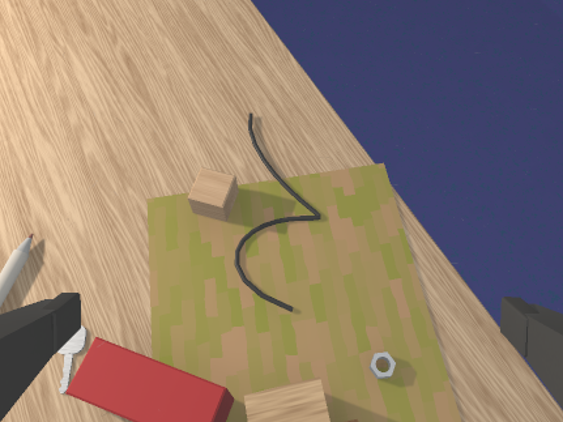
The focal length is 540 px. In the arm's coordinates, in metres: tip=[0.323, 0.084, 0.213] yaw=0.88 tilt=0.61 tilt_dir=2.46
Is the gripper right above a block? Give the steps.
Block: at (289, 421)
Spot straight below the gripper: (292, 420)
Gap right in the picture: about -0.003 m
Gap up in the picture: about 0.000 m
Picture right, in the arm's axes = (cos(yaw), sin(yaw)) = (cos(0.88), sin(0.88)) = (0.637, 0.771)
Picture up, in the arm's axes = (-sin(yaw), cos(yaw)) = (-0.771, 0.637)
Move = gap right * picture right + gap up * picture up = -0.003 * (0.637, 0.771) + 0.000 * (-0.771, 0.637) = (-0.002, -0.002) m
Goal = tip + move = (0.323, 0.084) + (-0.002, -0.002) = (0.321, 0.082) m
Length of the move = sqrt((-0.002)^2 + (-0.002)^2) = 0.003 m
Lined up (within 0.02 m)? 0.003 < 0.02, so yes
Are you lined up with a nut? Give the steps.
Nut: at (389, 365)
Spot straight below the gripper: (292, 420)
Gap right in the picture: about 0.082 m
Gap up in the picture: about 0.048 m
Picture right, in the arm's axes = (cos(yaw), sin(yaw)) = (cos(0.88), sin(0.88)) = (0.637, 0.771)
Picture up, in the arm's axes = (-sin(yaw), cos(yaw)) = (-0.771, 0.637)
Move = gap right * picture right + gap up * picture up = 0.082 * (0.637, 0.771) + 0.048 * (-0.771, 0.637) = (0.015, 0.094) m
Goal = tip + move = (0.323, 0.084) + (0.015, 0.094) = (0.338, 0.178) m
Length of the move = sqrt(0.015^2 + 0.094^2) = 0.095 m
Lined up (within 0.02 m)? 0.095 >= 0.02, so no
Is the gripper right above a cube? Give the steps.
Cube: at (213, 194)
Spot straight below the gripper: (292, 420)
Gap right in the picture: about -0.079 m
Gap up in the picture: about 0.196 m
Picture right, in the arm's axes = (cos(yaw), sin(yaw)) = (cos(0.88), sin(0.88)) = (0.637, 0.771)
Picture up, in the arm's axes = (-sin(yaw), cos(yaw)) = (-0.771, 0.637)
Move = gap right * picture right + gap up * picture up = -0.079 * (0.637, 0.771) + 0.196 * (-0.771, 0.637) = (-0.201, 0.064) m
Goal = tip + move = (0.323, 0.084) + (-0.201, 0.064) = (0.122, 0.148) m
Length of the move = sqrt((-0.201)^2 + 0.064^2) = 0.211 m
Lined up (within 0.02 m)? 0.211 >= 0.02, so no
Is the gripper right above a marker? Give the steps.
Marker: at (4, 281)
Spot straight below the gripper: (292, 420)
Gap right in the picture: about -0.262 m
Gap up in the picture: about 0.117 m
Picture right, in the arm's axes = (cos(yaw), sin(yaw)) = (cos(0.88), sin(0.88)) = (0.637, 0.771)
Picture up, in the arm's axes = (-sin(yaw), cos(yaw)) = (-0.771, 0.637)
Move = gap right * picture right + gap up * picture up = -0.262 * (0.637, 0.771) + 0.117 * (-0.771, 0.637) = (-0.257, -0.127) m
Goal = tip + move = (0.323, 0.084) + (-0.257, -0.127) = (0.066, -0.043) m
Length of the move = sqrt((-0.257)^2 + (-0.127)^2) = 0.287 m
Lined up (within 0.02 m)? 0.287 >= 0.02, so no
